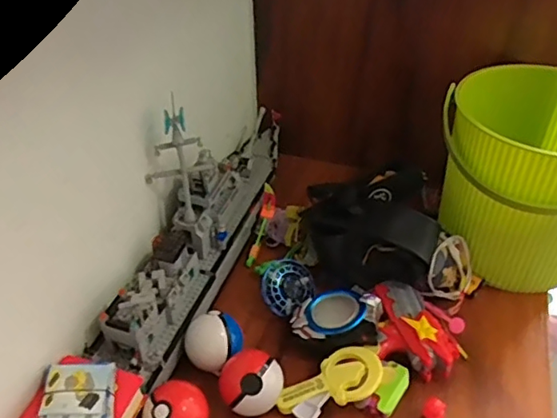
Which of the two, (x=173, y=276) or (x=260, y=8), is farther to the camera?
(x=260, y=8)

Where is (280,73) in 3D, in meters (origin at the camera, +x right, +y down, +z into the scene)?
(0.004, -0.245, 1.014)

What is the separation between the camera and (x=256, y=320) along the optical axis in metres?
0.803

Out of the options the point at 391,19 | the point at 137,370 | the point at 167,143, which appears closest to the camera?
the point at 137,370

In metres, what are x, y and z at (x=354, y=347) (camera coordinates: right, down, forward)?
(0.095, 0.174, 0.703)

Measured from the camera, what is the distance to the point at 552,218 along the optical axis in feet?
2.359

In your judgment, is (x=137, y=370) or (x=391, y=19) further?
(x=391, y=19)

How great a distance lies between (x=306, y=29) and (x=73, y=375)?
667 millimetres

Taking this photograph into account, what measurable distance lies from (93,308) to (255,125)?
0.496 m

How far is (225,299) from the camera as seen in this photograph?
86.3 centimetres

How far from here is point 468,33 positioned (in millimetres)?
911

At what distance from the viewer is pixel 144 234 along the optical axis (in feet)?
2.519

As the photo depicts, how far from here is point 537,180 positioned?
2.274 ft

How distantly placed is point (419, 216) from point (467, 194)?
7.2 cm

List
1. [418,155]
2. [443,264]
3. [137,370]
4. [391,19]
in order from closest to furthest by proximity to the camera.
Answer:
[137,370]
[443,264]
[391,19]
[418,155]

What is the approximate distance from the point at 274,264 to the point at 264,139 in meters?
0.307

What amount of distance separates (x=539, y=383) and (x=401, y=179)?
1.314 feet

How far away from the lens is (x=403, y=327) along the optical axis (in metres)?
0.725

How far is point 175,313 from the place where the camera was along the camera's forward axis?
71.4 cm

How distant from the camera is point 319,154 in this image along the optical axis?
1.075 m

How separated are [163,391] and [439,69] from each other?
70.4 cm

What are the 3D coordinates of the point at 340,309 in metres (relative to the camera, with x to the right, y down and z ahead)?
(0.083, 0.136, 0.755)

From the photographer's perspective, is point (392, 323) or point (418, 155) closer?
point (392, 323)
